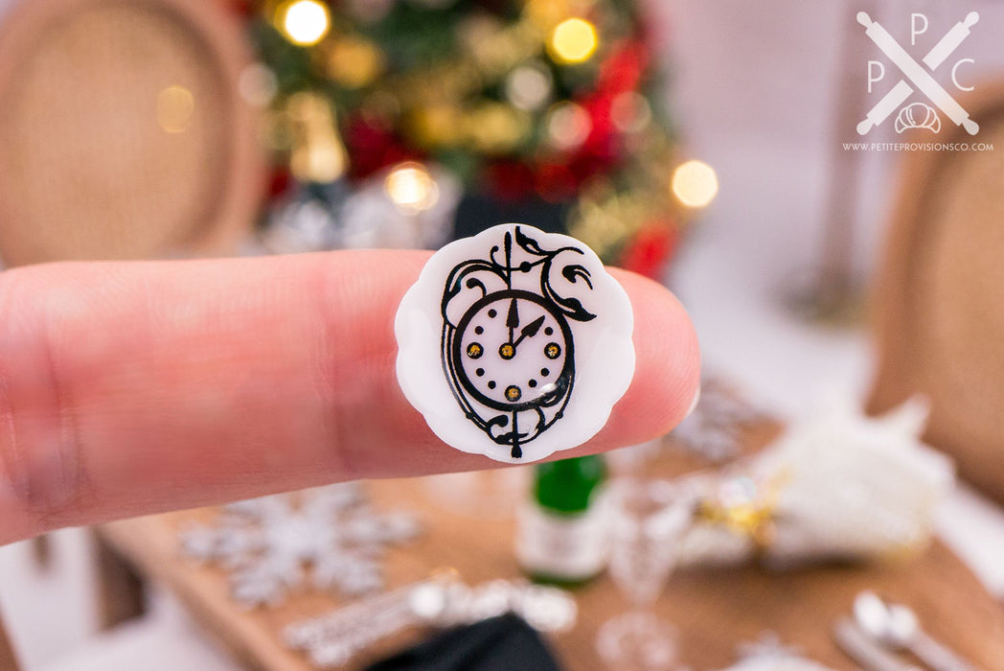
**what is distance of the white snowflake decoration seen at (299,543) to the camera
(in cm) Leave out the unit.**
15.5

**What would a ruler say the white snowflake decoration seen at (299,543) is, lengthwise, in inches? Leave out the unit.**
1.1

